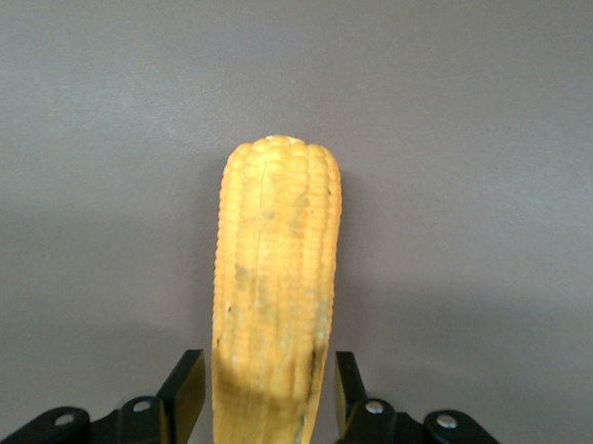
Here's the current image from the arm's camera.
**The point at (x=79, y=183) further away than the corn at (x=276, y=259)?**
yes

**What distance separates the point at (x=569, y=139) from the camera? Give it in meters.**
roughly 0.189 m

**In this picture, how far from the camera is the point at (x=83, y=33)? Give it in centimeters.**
roughly 19.1 cm

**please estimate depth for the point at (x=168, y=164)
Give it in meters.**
roughly 0.192 m

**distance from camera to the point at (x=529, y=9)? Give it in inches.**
roughly 7.4 in

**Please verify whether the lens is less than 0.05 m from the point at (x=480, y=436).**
no

